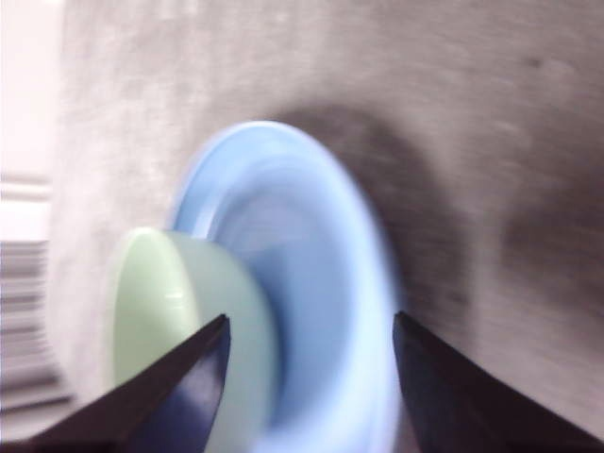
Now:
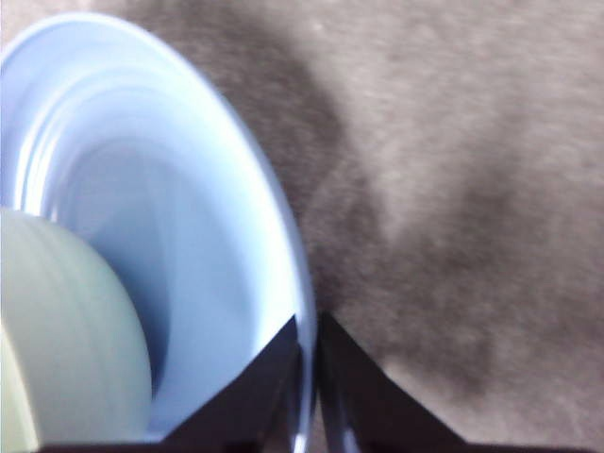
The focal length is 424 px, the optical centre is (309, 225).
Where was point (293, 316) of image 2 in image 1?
moved
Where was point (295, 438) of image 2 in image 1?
moved
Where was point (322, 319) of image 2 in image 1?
on the gripper
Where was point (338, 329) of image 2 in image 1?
on the gripper
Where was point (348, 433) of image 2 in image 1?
on the gripper
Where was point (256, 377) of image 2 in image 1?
on the gripper
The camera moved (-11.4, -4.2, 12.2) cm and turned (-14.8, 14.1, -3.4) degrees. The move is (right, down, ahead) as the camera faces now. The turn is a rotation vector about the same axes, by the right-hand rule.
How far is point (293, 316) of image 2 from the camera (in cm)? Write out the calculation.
Same point in image 1: it moved, so can't triangulate
Depth by eye ≈ 11.6 cm
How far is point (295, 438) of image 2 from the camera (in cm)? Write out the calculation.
Same point in image 1: it moved, so can't triangulate
Depth by eye ≈ 10.3 cm
